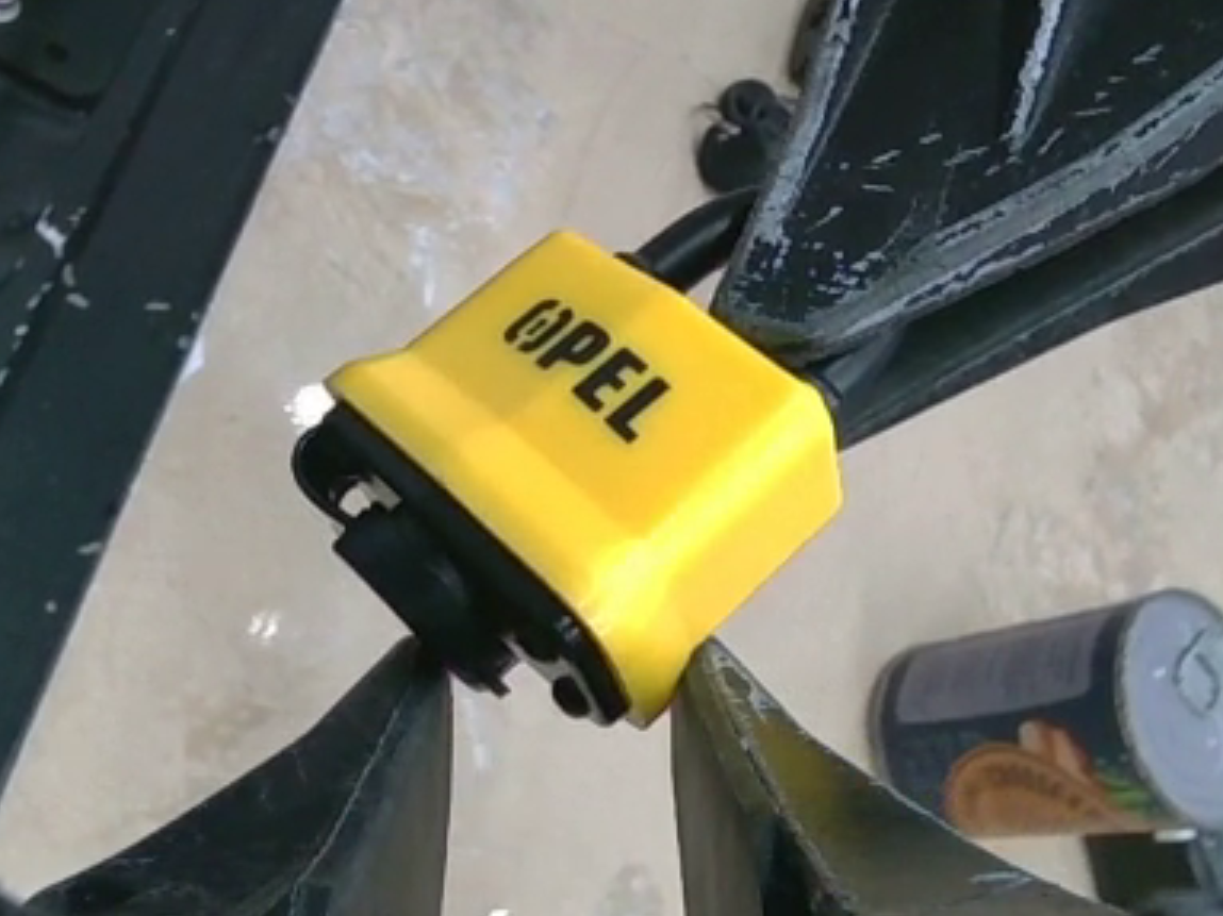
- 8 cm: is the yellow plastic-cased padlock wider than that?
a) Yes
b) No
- b)
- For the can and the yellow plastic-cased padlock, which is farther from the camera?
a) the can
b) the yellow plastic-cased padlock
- a)
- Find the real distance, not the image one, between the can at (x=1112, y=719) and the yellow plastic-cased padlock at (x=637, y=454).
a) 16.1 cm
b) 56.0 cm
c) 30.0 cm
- c)
